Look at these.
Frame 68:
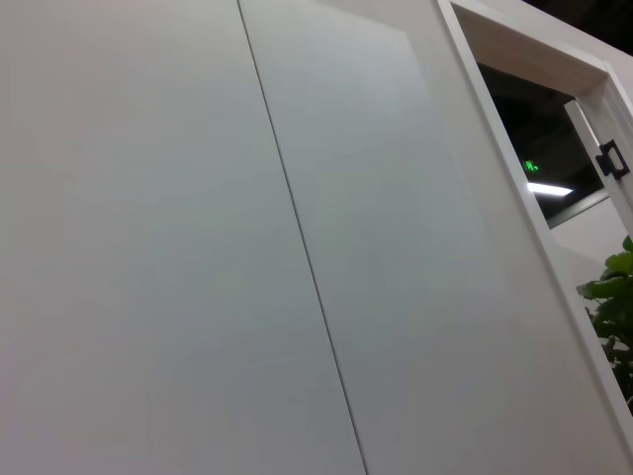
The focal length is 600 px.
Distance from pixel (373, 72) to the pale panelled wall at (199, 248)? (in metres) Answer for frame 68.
0.53
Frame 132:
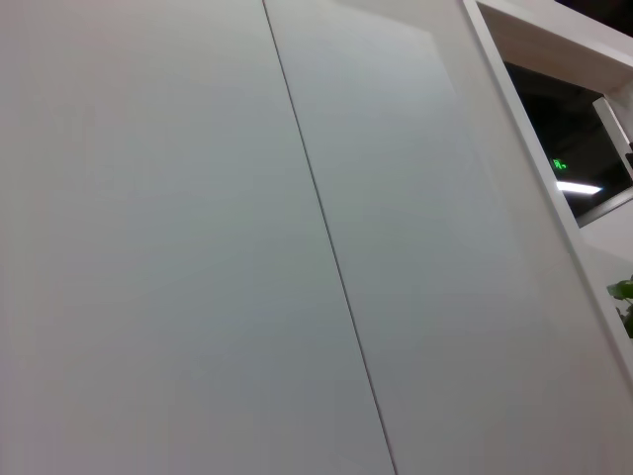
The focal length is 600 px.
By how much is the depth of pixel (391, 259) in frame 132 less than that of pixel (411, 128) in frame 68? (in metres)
0.21
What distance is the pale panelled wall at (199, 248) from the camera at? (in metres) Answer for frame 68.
0.68
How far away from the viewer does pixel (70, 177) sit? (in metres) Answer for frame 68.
0.61
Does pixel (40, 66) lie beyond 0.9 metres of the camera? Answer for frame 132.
No.
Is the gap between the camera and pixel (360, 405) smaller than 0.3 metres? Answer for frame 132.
No.
